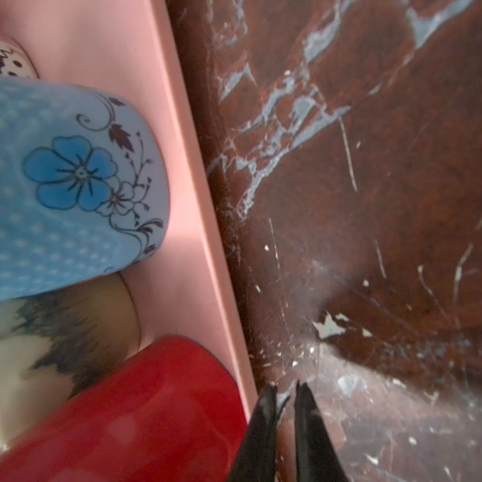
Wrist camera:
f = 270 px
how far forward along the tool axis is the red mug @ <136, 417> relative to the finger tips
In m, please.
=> 0.007 metres
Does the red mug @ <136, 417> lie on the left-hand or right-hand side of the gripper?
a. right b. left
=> b. left
